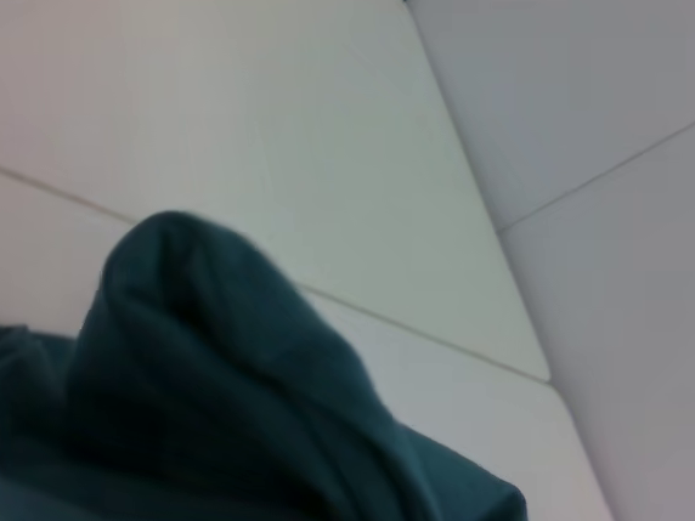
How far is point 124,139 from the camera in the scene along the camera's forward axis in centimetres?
37.9

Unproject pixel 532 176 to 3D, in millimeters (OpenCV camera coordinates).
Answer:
(210, -95, 848)

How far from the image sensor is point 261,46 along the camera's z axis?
1.888ft

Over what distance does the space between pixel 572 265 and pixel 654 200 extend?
10.2cm

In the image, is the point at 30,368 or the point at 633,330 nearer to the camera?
the point at 30,368

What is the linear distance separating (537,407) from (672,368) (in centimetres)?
13.7

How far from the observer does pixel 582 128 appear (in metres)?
0.82

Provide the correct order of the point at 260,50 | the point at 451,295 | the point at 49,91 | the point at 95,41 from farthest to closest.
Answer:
the point at 451,295 > the point at 260,50 > the point at 95,41 > the point at 49,91

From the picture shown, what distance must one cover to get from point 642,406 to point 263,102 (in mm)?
466

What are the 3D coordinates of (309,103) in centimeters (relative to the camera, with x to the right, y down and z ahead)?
(-3.1, -12.7, 59.6)

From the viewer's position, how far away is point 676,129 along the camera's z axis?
0.76 m

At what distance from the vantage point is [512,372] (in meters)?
0.68

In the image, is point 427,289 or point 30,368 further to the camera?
point 427,289

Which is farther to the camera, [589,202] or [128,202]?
[589,202]

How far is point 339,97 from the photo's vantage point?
658 millimetres

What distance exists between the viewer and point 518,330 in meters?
0.75

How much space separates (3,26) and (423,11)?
0.74 m

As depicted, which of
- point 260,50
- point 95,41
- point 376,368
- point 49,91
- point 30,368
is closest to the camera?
point 30,368

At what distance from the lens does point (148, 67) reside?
43.1 centimetres

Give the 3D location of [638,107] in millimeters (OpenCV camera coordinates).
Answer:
(302, -160, 785)

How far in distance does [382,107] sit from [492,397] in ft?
1.00

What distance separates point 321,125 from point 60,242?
12.51 inches

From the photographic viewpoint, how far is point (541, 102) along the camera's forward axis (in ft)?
2.82
